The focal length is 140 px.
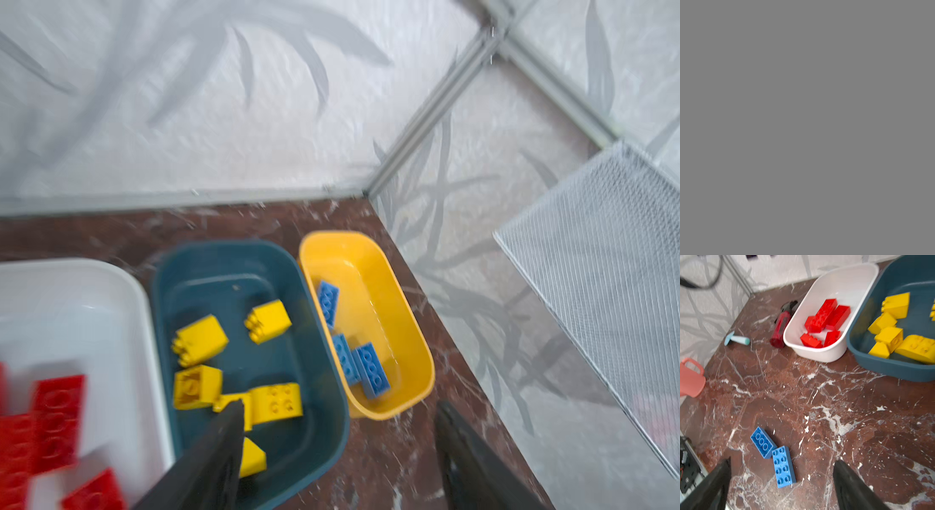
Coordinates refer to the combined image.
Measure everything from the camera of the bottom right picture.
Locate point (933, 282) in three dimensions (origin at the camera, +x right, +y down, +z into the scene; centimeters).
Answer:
(25.2, -19.2, 35.4)

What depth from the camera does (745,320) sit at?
2.100ft

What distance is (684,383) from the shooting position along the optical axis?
0.478 meters

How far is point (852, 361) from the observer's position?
1.143 ft

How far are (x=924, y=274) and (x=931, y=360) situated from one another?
0.636ft

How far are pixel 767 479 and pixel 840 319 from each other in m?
0.388

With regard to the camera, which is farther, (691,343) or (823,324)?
(691,343)

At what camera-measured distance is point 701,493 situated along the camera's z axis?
5.5cm

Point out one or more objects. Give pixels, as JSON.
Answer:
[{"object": "dark-red spray bottle", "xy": [781, 327]}]

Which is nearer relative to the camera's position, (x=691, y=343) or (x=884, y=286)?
(x=884, y=286)

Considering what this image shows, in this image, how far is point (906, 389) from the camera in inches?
11.34

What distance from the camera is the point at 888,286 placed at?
36.7cm

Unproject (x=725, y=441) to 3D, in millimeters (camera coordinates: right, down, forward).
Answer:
(-236, 159, 374)

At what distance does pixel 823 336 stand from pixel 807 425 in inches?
8.99

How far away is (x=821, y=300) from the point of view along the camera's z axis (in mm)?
452

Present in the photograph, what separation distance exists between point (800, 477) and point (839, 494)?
8.65 inches

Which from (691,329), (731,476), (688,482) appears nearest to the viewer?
(731,476)

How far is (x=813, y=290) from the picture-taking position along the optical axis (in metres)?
0.422
